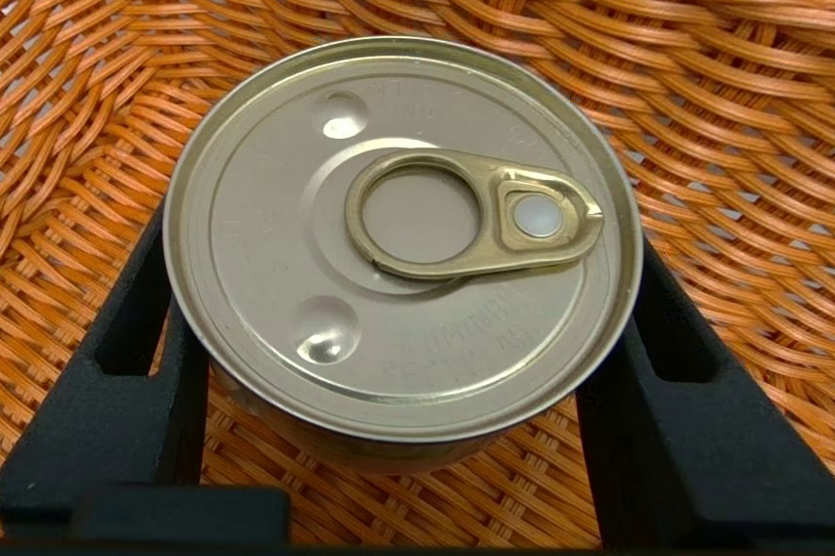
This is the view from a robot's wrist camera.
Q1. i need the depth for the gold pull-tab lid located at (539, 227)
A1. 8.8 cm

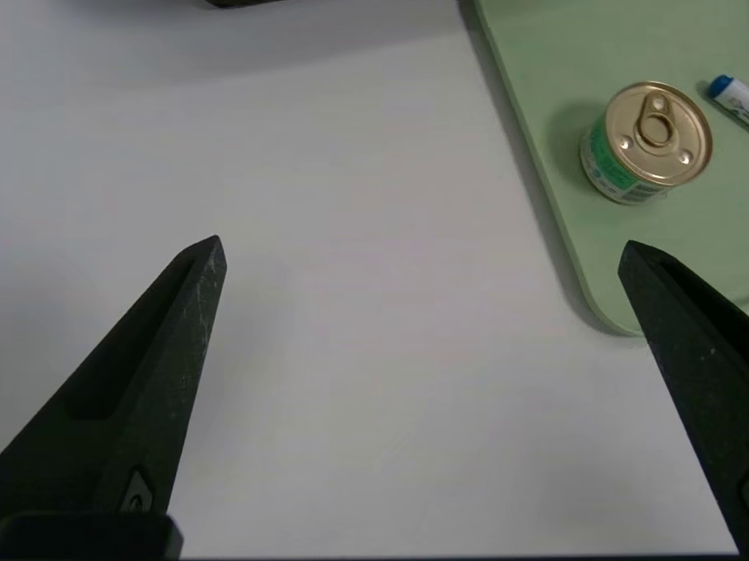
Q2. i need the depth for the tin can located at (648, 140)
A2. 30.0 cm

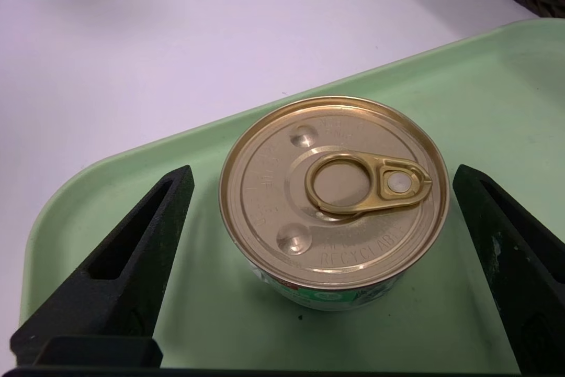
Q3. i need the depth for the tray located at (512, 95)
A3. 15.9 cm

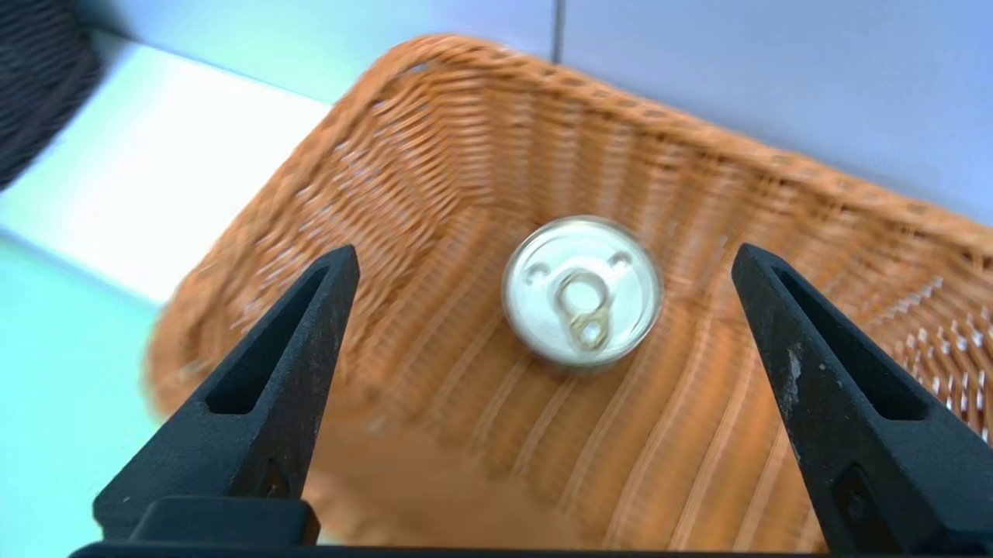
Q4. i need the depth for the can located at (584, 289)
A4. 22.7 cm

